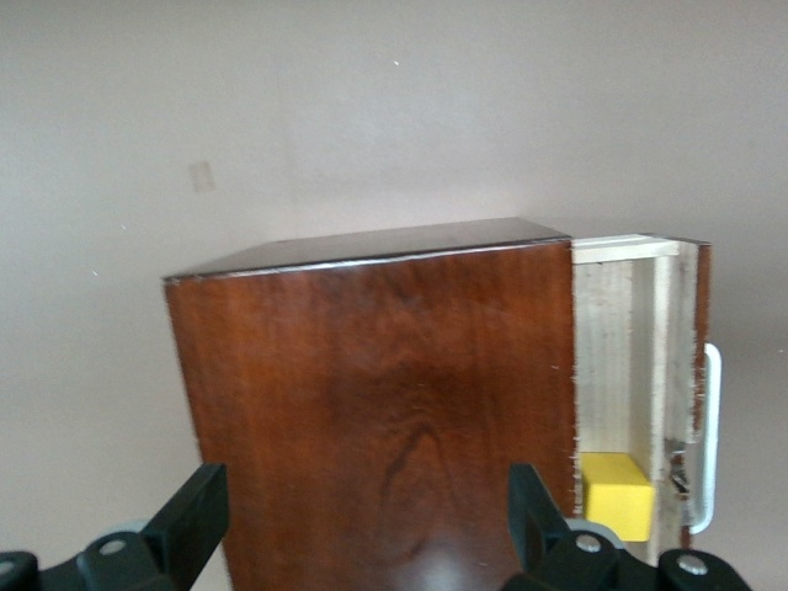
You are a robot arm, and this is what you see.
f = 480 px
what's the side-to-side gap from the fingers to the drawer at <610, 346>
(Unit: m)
Roughly 0.187 meters right.

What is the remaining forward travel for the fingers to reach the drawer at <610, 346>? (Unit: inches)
9.2 inches from the fingertips.

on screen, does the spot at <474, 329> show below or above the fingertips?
In the picture, the spot at <474, 329> is above the fingertips.

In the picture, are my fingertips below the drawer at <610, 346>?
Yes.

